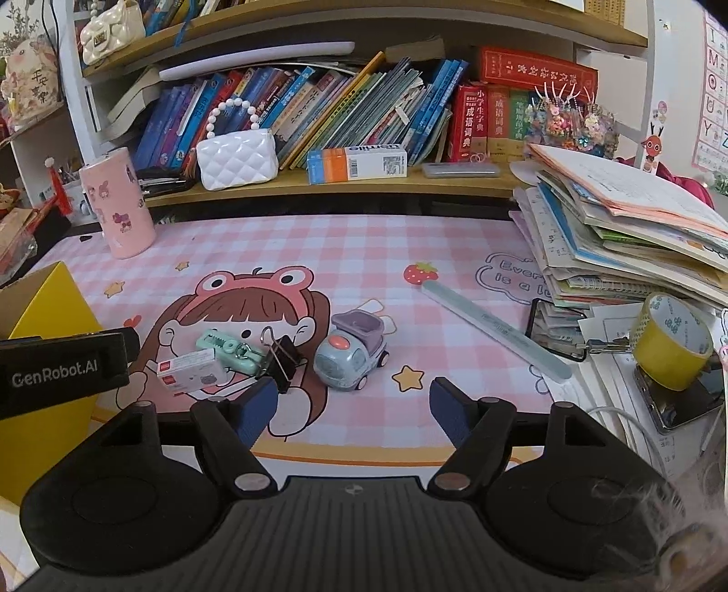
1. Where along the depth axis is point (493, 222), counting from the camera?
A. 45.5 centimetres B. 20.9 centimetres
A. 45.5 centimetres
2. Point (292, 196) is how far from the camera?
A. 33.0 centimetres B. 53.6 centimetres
B. 53.6 centimetres
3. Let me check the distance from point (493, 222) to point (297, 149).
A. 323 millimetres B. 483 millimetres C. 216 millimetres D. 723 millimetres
A. 323 millimetres
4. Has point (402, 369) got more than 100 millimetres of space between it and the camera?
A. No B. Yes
B. Yes
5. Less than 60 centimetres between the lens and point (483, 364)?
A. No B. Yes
B. Yes
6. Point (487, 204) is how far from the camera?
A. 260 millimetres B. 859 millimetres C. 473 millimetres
C. 473 millimetres
